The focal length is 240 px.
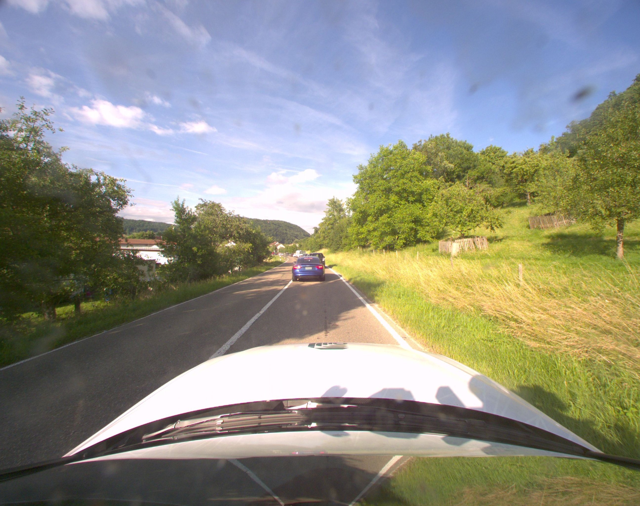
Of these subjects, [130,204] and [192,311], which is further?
[130,204]

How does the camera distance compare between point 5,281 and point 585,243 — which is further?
point 585,243

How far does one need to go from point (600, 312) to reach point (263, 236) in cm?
3143

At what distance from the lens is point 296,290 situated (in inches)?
395

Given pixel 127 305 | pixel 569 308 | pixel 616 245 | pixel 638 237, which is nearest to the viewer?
pixel 569 308

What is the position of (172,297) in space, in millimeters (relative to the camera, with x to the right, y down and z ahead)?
(-4897, 1444, 7714)

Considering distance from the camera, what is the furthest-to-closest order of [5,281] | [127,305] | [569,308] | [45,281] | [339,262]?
[339,262] > [127,305] > [45,281] > [5,281] > [569,308]

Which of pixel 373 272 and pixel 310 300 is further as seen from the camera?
pixel 373 272

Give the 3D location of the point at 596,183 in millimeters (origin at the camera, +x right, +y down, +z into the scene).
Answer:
(9450, -2335, 8331)

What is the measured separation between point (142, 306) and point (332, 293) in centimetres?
596

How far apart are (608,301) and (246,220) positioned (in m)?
25.6

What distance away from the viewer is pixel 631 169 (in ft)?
28.4

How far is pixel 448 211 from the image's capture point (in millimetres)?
18221

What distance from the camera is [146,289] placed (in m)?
10.9

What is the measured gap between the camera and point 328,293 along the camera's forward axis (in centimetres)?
913

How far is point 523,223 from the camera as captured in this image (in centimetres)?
2097

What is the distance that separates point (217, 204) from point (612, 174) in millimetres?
29953

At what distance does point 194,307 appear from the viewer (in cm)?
712

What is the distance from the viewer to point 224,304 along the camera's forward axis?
24.4ft

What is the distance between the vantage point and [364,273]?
15.0 m

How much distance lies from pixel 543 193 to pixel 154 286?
26.0 meters

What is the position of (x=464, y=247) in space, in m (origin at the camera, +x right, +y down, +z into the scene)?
(9.05, -0.24, 15.47)

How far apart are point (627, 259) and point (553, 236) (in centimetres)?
893
